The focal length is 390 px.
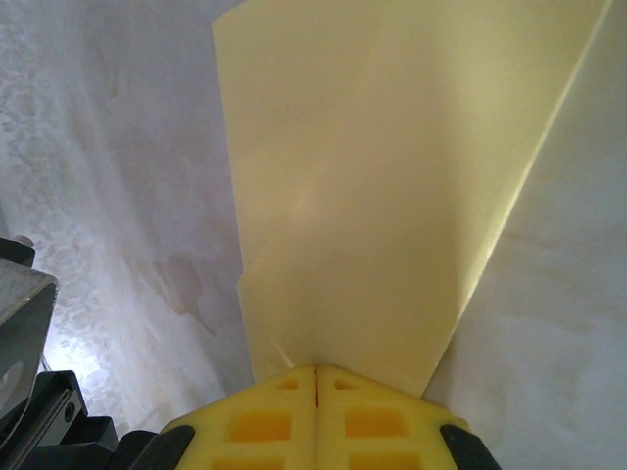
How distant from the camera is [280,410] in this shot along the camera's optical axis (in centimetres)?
7.0

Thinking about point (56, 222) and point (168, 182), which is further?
point (56, 222)

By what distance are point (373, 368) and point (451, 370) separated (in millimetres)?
18

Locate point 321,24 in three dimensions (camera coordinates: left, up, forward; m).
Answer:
(-0.001, 0.038, 0.068)

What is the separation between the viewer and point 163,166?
0.421ft

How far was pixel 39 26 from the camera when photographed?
0.619 feet

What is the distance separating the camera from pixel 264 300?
10.3 centimetres

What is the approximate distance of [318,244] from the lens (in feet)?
0.270

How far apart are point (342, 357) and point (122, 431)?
286 mm

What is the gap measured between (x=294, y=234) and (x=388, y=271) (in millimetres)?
25

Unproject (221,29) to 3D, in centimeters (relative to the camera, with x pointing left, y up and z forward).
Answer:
(2.1, 4.8, 8.8)

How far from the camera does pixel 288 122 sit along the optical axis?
0.262ft

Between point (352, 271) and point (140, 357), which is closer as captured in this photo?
point (352, 271)

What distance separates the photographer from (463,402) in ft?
0.219

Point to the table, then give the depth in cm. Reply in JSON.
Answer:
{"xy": [119, 196], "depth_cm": 16.7}

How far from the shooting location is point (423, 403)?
0.231ft

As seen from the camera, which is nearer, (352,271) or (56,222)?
(352,271)
